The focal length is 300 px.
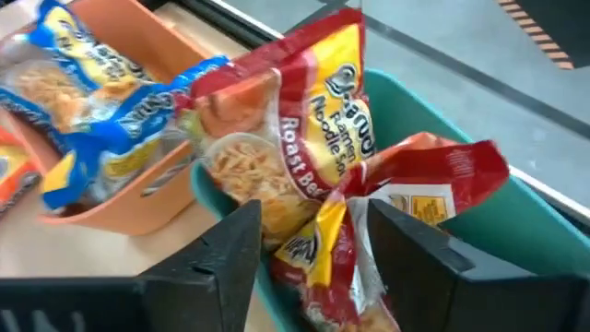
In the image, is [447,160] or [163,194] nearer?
[447,160]

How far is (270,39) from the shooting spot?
0.305m

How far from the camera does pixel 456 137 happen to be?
0.162 metres

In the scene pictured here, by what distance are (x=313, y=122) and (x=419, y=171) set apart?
0.054m

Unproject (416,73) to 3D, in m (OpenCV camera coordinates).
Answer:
(0.577, -0.424, 1.399)

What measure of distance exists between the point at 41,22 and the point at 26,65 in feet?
0.111

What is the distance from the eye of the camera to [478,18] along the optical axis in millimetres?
1543

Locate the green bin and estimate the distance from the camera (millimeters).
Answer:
(516, 241), 146 millimeters

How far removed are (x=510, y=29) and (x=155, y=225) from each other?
187.9 cm

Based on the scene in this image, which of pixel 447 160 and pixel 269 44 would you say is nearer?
pixel 447 160

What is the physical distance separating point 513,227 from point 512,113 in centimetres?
140.1

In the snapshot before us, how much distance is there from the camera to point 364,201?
11.2cm

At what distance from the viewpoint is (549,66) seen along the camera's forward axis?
4.453 ft

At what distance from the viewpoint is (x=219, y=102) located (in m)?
0.127

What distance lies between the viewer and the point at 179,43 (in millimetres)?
226

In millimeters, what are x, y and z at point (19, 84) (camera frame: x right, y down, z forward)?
(-207, -60, 225)

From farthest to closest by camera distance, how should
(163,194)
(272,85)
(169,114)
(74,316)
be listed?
(163,194) > (169,114) > (272,85) > (74,316)

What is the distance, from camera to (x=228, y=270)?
0.064 m
